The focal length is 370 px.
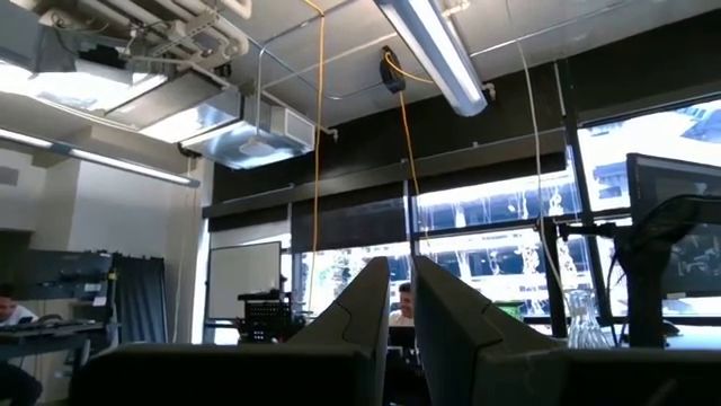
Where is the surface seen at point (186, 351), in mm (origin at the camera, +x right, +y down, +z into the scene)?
(-17, 14, 35)

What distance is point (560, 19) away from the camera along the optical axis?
2.489 metres

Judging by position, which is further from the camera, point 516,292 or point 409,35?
point 516,292

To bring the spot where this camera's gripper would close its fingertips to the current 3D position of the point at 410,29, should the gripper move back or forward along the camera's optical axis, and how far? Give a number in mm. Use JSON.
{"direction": "forward", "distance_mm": 1750}

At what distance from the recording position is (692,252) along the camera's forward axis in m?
0.952

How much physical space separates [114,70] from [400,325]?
97.07 inches

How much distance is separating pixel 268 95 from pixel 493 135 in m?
2.002

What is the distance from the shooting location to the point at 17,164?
137.17 inches

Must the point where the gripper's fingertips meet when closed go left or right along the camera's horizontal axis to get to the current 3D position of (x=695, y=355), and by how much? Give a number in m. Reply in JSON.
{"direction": "right", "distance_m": 0.022}

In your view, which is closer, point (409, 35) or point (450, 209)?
point (409, 35)

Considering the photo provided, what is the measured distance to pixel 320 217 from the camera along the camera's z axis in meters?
3.801

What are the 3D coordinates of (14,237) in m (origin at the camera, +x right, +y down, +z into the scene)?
(-3.284, 0.287, 3.389)

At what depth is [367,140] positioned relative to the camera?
3.638 m

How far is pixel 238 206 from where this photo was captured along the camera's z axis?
4.112 meters

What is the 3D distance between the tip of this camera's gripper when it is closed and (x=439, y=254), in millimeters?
3295

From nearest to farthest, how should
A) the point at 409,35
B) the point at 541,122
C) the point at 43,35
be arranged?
the point at 409,35 → the point at 43,35 → the point at 541,122

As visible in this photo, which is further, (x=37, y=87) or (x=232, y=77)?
(x=232, y=77)

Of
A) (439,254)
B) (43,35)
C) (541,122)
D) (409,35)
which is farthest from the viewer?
(439,254)

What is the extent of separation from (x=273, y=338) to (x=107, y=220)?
2.397 m

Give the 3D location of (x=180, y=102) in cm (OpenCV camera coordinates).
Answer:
(-139.1, -79.5, 275.3)

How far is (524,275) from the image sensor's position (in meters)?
2.998

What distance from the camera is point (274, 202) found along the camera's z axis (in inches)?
155.60

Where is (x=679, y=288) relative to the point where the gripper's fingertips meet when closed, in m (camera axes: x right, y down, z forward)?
(0.784, 0.185, 0.797)

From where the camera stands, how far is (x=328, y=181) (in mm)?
3754

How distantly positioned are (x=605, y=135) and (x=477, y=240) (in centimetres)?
129.1

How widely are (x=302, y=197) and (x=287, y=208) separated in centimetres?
21.8

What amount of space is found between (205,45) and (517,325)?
2.740 metres
